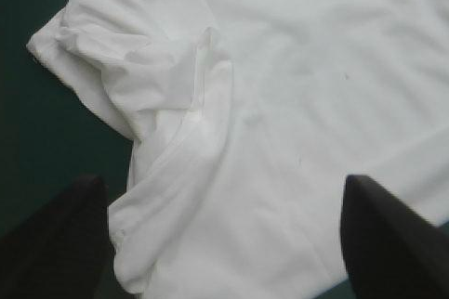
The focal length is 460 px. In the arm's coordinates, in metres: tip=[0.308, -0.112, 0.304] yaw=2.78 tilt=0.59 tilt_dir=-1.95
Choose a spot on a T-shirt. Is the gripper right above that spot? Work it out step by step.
T-shirt: pixel (321, 53)
Spot straight below the gripper: (226, 198)
Gap right in the picture: about 0.069 m
Gap up in the picture: about 0.095 m
Picture right, in the arm's axes = (cos(yaw), sin(yaw)) = (cos(2.78), sin(2.78)) = (-0.935, 0.354)
Picture up, in the arm's axes = (-sin(yaw), cos(yaw)) = (-0.354, -0.935)
Move = gap right * picture right + gap up * picture up = 0.069 * (-0.935, 0.354) + 0.095 * (-0.354, -0.935) = (-0.098, -0.064) m
Goal = tip + move = (0.308, -0.112) + (-0.098, -0.064) = (0.210, -0.176) m
Distance to move = sqrt((-0.098)^2 + (-0.064)^2) = 0.117 m
Lined up (within 0.02 m)? 0.117 >= 0.02, so no
